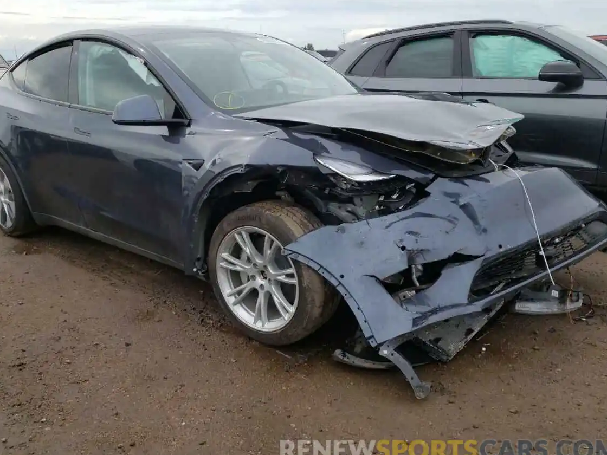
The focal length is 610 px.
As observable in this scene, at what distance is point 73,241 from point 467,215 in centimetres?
356

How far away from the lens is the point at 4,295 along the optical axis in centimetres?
407

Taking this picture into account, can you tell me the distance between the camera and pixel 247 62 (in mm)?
3991

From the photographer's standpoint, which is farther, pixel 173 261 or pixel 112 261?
pixel 112 261

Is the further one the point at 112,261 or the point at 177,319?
the point at 112,261

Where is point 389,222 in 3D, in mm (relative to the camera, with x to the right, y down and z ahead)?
(391, -21, 2779)

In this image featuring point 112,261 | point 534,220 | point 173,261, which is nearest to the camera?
point 534,220

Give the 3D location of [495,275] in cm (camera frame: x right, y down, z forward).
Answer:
(91, 23, 294)

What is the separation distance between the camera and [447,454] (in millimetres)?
2439

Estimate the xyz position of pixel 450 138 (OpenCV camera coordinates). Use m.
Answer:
(0.70, -0.43, 2.94)

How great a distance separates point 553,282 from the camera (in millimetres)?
3072

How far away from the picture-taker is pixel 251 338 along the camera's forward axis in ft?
11.0

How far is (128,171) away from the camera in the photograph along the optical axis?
370 centimetres

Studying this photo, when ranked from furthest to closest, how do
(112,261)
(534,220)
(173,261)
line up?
1. (112,261)
2. (173,261)
3. (534,220)

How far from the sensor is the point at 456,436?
2.53m

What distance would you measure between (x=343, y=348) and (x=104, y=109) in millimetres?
2209

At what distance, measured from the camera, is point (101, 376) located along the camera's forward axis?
3.06 metres

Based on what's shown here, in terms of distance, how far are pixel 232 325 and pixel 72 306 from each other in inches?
44.6

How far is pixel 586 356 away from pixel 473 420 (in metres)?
0.87

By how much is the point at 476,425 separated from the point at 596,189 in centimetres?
328

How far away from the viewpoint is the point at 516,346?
3.21 meters

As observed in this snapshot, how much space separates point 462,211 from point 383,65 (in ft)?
11.9

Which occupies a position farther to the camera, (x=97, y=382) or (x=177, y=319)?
(x=177, y=319)
